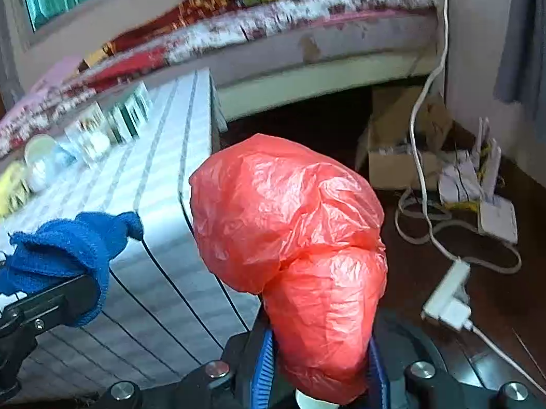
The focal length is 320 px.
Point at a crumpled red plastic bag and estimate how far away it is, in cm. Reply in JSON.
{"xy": [298, 252], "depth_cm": 9.5}
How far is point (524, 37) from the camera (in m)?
0.44
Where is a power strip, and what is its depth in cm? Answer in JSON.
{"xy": [448, 304], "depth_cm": 55.1}
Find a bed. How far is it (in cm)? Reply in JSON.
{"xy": [293, 18], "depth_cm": 68.3}
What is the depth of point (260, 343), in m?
0.09
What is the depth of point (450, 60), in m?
0.87
